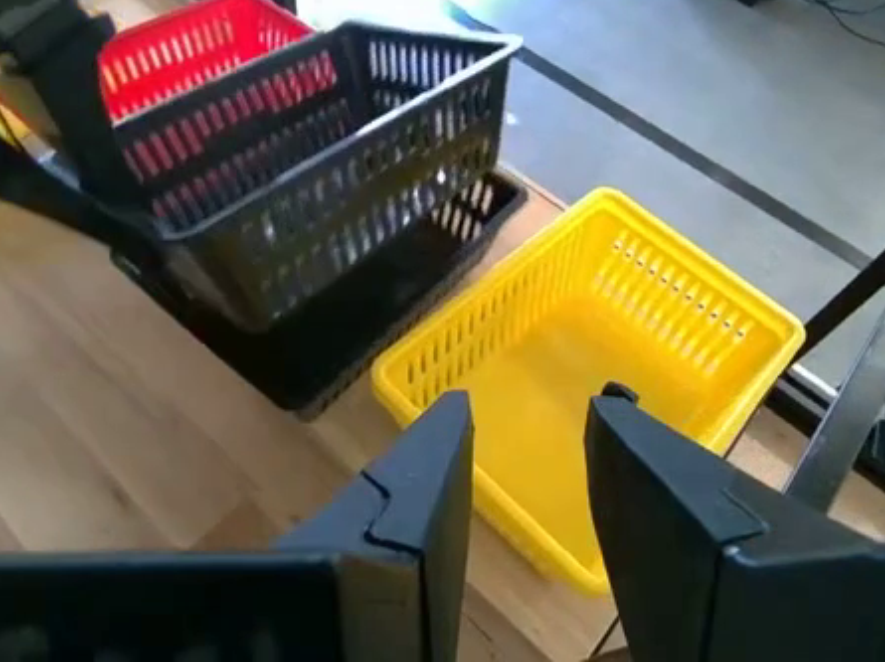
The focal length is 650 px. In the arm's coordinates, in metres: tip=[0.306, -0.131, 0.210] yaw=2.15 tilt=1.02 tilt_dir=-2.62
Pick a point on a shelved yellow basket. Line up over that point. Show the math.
Shelved yellow basket: pixel (599, 372)
Going straight down, the gripper lands at: (445, 655)
Gap right in the image ≈ 0.071 m
Gap up in the image ≈ 0.122 m
Image right, in the arm's axes = (cos(yaw), sin(yaw)) = (cos(2.15), sin(2.15)) = (-0.547, 0.837)
Image up, in the arm's axes = (-sin(yaw), cos(yaw)) = (-0.837, -0.547)
Move = gap right · image right + gap up · image up = 0.071 · (-0.547, 0.837) + 0.122 · (-0.837, -0.547) = (-0.141, -0.007) m
Target = tip + move = (0.306, -0.131) + (-0.141, -0.007) = (0.165, -0.138) m
Distance to move = √((-0.141)² + (-0.007)²) = 0.141 m
Lined up already (within 0.02 m)? 0.141 ≥ 0.02, so no
